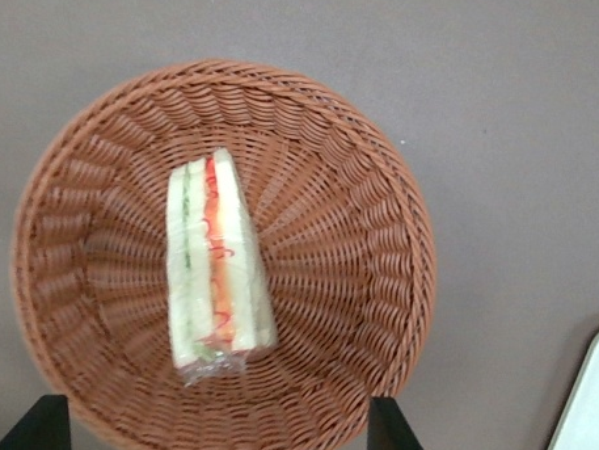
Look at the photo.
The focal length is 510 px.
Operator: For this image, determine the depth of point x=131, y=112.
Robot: 335 mm.
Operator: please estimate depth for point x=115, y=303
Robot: 385 mm.
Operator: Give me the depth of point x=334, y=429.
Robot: 355 mm.
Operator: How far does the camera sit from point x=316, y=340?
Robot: 391 mm.
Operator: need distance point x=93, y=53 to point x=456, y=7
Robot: 271 mm.
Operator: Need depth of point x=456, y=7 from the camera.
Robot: 385 mm.
